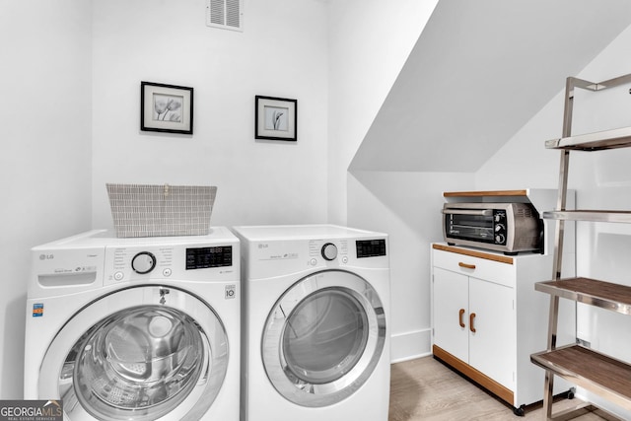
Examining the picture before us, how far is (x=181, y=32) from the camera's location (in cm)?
203

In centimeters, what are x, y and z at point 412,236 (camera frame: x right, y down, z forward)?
(70, 19, 234)

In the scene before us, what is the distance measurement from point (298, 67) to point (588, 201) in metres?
1.99

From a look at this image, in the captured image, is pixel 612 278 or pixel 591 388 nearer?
pixel 591 388

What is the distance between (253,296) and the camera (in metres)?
1.30

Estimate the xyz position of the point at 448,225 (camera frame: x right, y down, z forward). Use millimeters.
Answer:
(920, 103, 2242)

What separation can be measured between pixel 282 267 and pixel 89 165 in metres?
1.35

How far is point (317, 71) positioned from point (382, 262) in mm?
1586

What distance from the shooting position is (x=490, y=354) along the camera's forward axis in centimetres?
184

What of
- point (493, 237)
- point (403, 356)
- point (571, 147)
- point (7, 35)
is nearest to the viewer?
point (7, 35)

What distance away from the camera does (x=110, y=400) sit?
3.81ft

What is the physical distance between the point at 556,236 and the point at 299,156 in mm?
1588

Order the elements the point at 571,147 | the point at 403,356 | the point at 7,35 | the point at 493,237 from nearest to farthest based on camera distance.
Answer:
1. the point at 7,35
2. the point at 571,147
3. the point at 493,237
4. the point at 403,356

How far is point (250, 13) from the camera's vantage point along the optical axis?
2197 mm

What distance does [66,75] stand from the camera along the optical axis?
5.11ft

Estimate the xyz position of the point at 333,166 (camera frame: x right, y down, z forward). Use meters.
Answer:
(0.13, -0.32, 2.32)

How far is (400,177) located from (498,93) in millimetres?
765

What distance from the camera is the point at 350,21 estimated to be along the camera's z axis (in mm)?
2143

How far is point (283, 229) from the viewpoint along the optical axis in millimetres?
1865

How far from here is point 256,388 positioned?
131 centimetres

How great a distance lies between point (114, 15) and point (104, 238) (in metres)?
1.41

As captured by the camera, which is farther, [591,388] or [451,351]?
[451,351]
